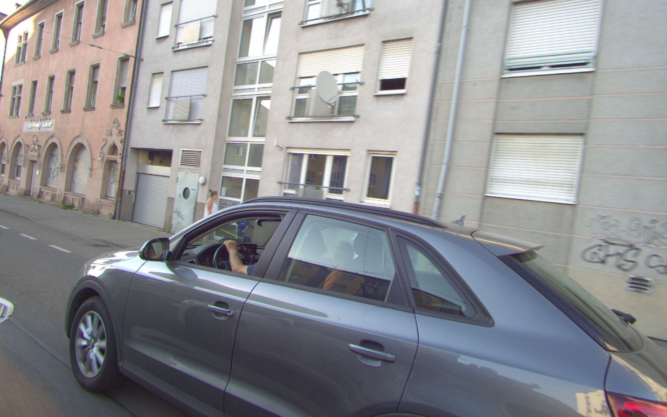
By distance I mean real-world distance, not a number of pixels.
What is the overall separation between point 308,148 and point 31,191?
22.0 metres

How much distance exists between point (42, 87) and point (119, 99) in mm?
10033

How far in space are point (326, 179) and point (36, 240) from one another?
25.2 ft

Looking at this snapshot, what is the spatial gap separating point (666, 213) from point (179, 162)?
13.5 metres

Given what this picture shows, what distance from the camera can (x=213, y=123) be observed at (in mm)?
11844

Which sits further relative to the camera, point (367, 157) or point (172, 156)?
point (172, 156)

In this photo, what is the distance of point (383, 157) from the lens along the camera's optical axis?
28.3 ft

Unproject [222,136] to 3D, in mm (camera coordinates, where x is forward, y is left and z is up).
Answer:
(12094, 3979, 2754)

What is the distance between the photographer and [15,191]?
22.6 meters

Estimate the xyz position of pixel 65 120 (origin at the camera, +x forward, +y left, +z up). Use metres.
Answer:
(18.54, 14.60, 5.06)

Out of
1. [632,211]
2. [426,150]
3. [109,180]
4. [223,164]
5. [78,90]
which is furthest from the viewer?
[78,90]

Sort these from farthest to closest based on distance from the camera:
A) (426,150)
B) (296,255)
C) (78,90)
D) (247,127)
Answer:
(78,90)
(247,127)
(426,150)
(296,255)

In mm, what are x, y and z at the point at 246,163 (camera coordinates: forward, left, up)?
(11633, 2989, 1790)

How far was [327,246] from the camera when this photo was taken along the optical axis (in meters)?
2.13

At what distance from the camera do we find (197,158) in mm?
12127

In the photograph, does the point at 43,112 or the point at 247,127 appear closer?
the point at 247,127

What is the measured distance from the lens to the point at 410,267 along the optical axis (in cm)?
242

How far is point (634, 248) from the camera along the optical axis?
6.00 m

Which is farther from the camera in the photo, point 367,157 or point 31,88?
point 31,88

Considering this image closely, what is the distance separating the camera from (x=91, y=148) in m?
16.5

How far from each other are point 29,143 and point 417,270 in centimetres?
2781

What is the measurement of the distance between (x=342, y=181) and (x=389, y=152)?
1.72 m

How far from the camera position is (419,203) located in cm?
799
